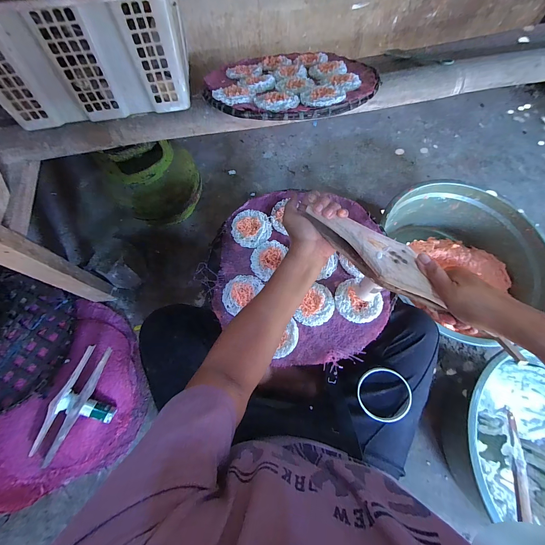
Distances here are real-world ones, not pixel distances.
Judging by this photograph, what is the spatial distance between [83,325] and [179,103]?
59.7 centimetres

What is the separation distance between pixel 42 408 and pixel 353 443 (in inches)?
28.03

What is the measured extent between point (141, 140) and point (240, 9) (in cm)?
57.5

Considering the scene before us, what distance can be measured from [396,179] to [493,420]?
751 mm

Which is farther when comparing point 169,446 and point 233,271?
point 233,271

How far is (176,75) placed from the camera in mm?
467

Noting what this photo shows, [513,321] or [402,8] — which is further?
[402,8]

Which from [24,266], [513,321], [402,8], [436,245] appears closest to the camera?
[513,321]

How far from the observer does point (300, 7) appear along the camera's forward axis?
2.553ft

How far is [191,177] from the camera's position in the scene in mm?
755

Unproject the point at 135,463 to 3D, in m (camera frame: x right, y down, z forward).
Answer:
(-0.115, 0.160, 0.228)

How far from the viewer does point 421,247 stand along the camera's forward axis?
0.748m

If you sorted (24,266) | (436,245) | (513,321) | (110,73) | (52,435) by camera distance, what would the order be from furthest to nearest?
1. (436,245)
2. (52,435)
3. (24,266)
4. (110,73)
5. (513,321)

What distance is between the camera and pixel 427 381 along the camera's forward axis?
483mm

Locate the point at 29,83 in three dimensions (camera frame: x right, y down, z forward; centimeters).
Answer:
(-40.5, -31.6, 44.0)

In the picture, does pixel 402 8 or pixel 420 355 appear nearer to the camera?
pixel 420 355

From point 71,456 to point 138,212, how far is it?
0.608 meters

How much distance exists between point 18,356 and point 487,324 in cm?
99.3

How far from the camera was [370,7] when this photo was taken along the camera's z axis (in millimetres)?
813

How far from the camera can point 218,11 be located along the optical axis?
29.85 inches

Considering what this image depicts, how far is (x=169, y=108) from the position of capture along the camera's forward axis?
0.506m

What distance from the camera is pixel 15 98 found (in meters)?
0.449

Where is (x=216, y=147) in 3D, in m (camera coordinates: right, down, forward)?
(-0.211, -0.476, 0.996)
